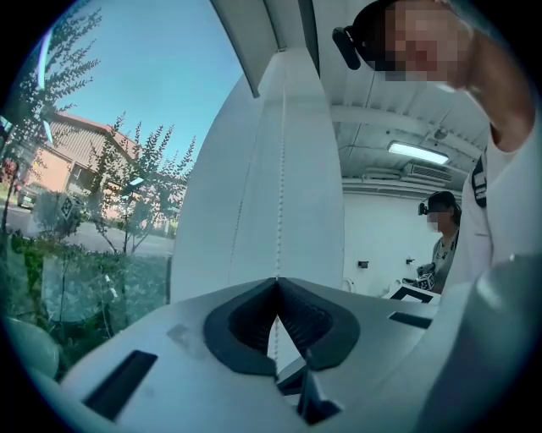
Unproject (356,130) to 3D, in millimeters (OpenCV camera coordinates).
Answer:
(1184, -1213, 1391)

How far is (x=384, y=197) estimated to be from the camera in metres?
2.236

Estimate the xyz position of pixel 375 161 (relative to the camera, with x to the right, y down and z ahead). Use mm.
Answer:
(1896, -1015, 1862)

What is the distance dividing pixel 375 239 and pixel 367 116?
7.169 feet

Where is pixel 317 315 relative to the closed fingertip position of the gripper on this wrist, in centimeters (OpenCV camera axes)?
(1.7, 0.1, -5.2)

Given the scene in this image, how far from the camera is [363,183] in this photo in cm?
202.3

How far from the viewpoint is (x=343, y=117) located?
1.141m

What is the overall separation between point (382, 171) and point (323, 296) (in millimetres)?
2986

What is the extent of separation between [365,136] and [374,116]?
0.436 meters

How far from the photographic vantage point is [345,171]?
2358mm

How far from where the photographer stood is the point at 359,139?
5.022 ft

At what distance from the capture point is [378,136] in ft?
4.458

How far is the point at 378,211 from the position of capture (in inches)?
87.64

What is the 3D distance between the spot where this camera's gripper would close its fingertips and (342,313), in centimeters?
6.7

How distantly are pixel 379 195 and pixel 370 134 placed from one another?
1480 mm

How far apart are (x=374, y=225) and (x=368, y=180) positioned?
93.2cm

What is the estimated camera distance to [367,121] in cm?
107.6

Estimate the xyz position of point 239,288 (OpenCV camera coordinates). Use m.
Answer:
(-0.024, 0.052, 0.083)

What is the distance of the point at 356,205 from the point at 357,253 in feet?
3.257

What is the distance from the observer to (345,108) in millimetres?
1099
